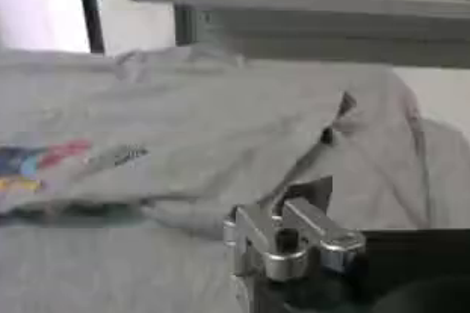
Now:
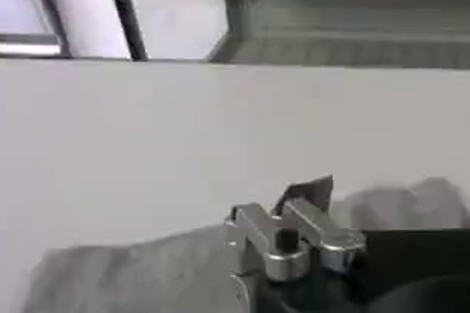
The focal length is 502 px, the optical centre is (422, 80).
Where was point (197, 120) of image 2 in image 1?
[208, 87]
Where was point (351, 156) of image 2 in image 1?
[314, 105]
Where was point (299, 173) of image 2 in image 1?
[282, 111]
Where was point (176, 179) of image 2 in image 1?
[202, 113]
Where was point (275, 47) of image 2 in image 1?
hidden
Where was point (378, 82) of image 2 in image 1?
[329, 71]
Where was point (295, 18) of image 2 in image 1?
hidden
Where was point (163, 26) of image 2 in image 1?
hidden
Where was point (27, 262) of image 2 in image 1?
[120, 146]
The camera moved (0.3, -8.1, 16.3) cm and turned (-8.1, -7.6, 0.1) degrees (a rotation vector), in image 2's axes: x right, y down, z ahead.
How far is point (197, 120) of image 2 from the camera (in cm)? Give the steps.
Match in image 1: (208, 87)
Lens distortion: small
Without the rotation = (208, 87) rotated by (8.1, 7.6, -0.1) degrees = (282, 17)
Shift in y = 17 − 120 = -103 px
Pixels from centre = 17 − 80 = -63 px
Depth = (focal length × move down − pixels from centre × move ahead) ÷ shift = (502 × (-8.1) − (-63) × 16.3) ÷ (-103) = (-4066.2 − (-1026.9)) ÷ (-103) = -3039.3 ÷ (-103) = 29.5 cm
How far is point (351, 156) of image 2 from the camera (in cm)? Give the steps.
Match in image 1: (314, 105)
Lens distortion: small
Without the rotation = (314, 105) rotated by (8.1, 7.6, -0.1) degrees = (382, 34)
Shift in y = 34 − 156 = -122 px
Pixels from centre = 34 − 80 = -46 px
Depth = (focal length × move down − pixels from centre × move ahead) ÷ shift = (502 × (-8.1) − (-46) × 16.3) ÷ (-122) = (-4066.2 − (-749.8)) ÷ (-122) = -3316.4 ÷ (-122) = 27.2 cm
